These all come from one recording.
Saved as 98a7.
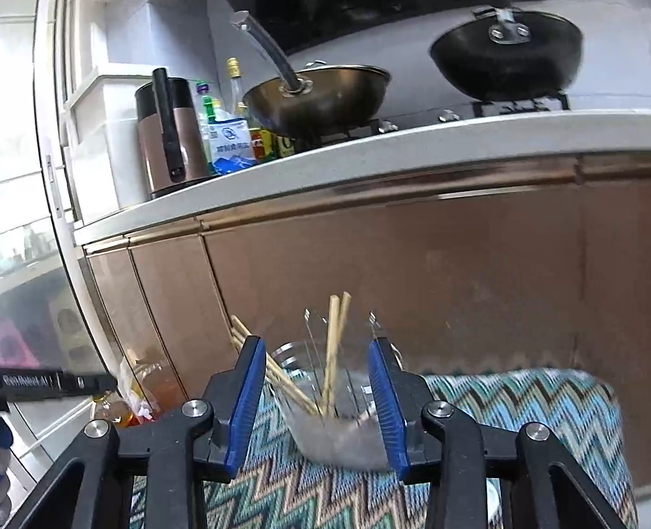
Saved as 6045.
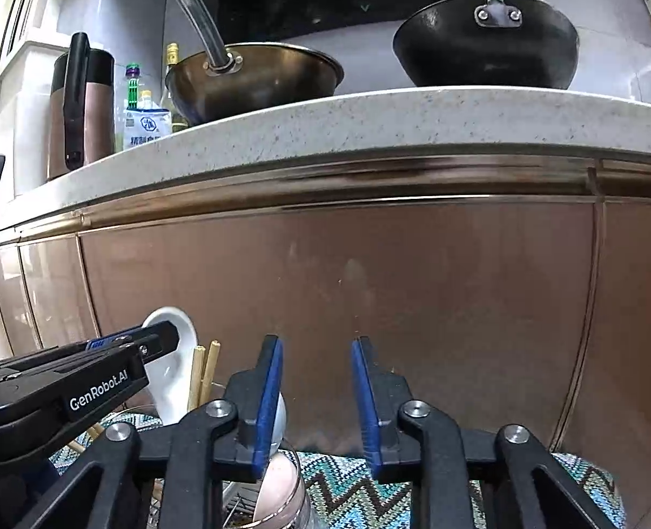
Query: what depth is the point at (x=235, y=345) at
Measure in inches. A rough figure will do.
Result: It's about 12 inches away.
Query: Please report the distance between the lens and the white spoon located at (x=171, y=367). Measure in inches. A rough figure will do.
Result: The camera is 7 inches from the white spoon located at (x=171, y=367).
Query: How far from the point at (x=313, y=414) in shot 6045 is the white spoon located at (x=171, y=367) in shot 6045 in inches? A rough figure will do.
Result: ~7 inches
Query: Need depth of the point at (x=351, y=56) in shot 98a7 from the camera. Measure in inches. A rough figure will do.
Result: Approximately 34 inches.
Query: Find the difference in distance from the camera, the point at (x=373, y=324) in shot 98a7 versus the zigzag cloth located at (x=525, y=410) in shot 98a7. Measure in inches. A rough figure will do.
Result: by 6 inches
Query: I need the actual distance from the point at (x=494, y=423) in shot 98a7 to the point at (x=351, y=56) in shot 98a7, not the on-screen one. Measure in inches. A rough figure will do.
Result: ~38 inches
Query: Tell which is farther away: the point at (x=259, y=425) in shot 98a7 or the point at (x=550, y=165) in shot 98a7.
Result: The point at (x=259, y=425) in shot 98a7 is further.
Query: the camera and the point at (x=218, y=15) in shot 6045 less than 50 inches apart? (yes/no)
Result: yes
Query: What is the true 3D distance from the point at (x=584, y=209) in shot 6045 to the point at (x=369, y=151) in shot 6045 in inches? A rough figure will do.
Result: approx 7 inches
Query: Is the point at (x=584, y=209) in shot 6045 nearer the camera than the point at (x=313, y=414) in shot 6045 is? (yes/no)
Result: yes
